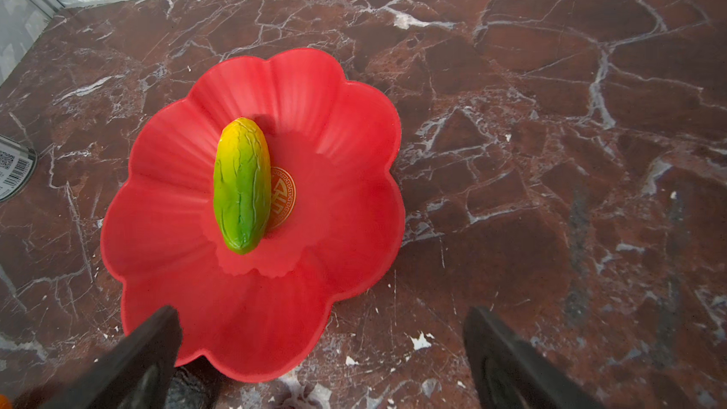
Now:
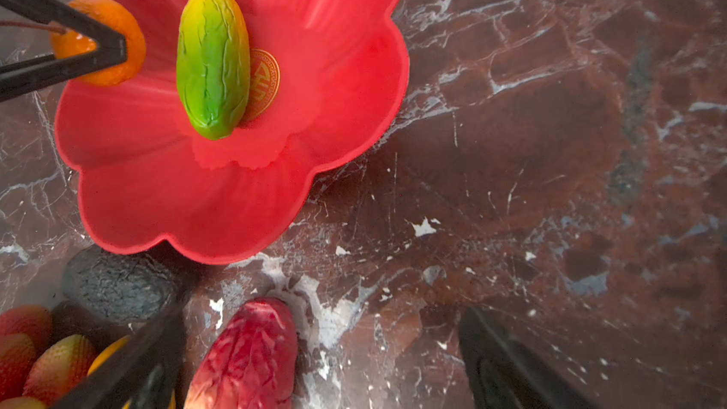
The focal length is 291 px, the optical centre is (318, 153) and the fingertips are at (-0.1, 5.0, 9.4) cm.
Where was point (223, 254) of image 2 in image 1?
[255, 372]
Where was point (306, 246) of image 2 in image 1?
[319, 355]
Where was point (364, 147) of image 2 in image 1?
[372, 281]
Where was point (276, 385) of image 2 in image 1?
out of view
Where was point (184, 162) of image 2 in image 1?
[211, 268]
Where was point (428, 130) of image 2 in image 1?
[420, 251]
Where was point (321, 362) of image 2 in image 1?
out of view
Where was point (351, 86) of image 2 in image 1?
[358, 213]
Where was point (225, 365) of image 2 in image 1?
out of view
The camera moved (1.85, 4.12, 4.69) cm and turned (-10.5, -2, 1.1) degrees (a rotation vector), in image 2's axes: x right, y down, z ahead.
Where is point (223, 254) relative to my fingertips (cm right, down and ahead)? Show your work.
Same point in image 1: (255, 372)
Lens distortion: small
With the camera's turn undone = (255, 372) rotated by (10.5, 2, -1.1) degrees = (275, 298)
Disparity in x = 275 - 223 = 52 px
Pixels from centre = 275 - 318 = -43 px
Depth = (focal length * move right - pixels from centre * move ahead) / disparity = (291 * 1.85 - (-43) * 4.69) / 52 = (538.35 - (-201.67)) / 52 = 740.02 / 52 = 14.2 cm
Right of the camera ~ -4.6 cm
Down from the camera ~ 4.6 cm
From the fingertips = (right, down, depth) - fingertips = (-4.6, 4.6, 14.2) - (-0.1, 5.0, 9.4) = (-4.5, -0.4, 4.8) cm
Between the fingers? no
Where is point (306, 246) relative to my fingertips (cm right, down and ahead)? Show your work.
Same point in image 1: (319, 355)
Lens distortion: small, but non-square pixels can throw off triangulation
Depth ~ 18.4 cm
Right of the camera ~ -0.7 cm
Down from the camera ~ 5.5 cm
From the fingertips = (right, down, depth) - fingertips = (-0.7, 5.5, 18.4) - (-0.1, 5.0, 9.4) = (-0.6, 0.5, 9.0) cm
Between the fingers? no
